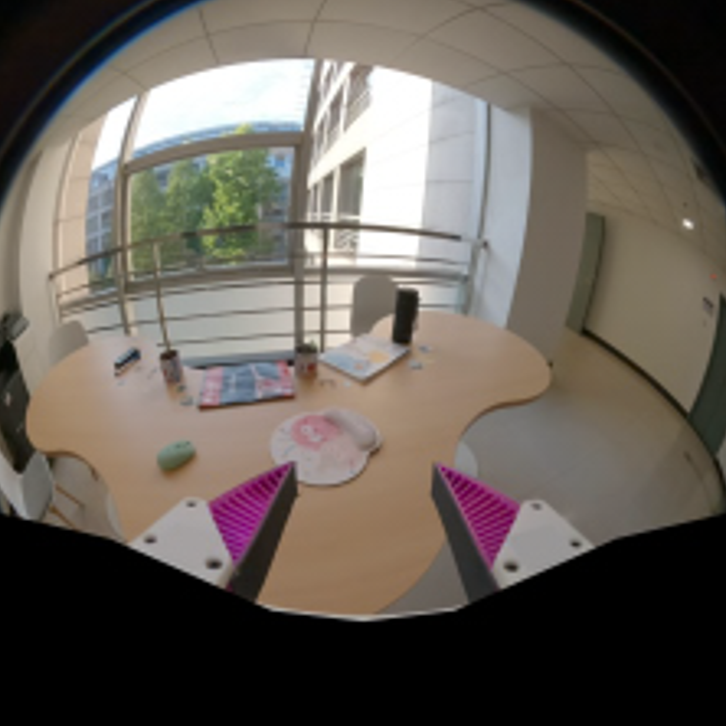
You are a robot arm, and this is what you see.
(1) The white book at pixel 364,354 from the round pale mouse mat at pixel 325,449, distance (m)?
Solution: Approximately 0.444 metres
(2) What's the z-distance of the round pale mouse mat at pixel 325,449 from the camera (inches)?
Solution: Approximately 23.8 inches
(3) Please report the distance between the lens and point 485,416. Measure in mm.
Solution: Approximately 1956 millimetres
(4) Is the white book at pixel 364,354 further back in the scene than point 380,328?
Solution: No
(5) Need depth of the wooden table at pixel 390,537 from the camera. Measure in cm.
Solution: Approximately 43.0 centimetres
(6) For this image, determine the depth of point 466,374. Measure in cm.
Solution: Approximately 94.3 centimetres
